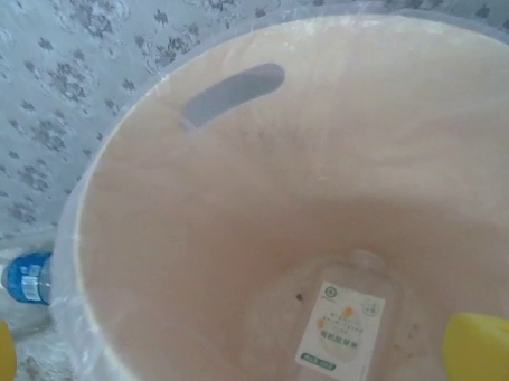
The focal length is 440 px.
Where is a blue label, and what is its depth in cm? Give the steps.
Pixel: (25, 269)
Endpoints: (25, 301), (29, 253)
Size in pixels = sqrt((29 - 25)^2 + (301 - 253)^2) = 48 px
True size: about 5.6 cm
Depth = focal length * true size / size in pixels = 440 * 5.6 / 48 = 51.3 cm
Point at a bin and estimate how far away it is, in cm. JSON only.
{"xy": [413, 137], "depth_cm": 33.2}
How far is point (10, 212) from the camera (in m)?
0.618
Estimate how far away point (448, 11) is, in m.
0.399
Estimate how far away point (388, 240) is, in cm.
43.0
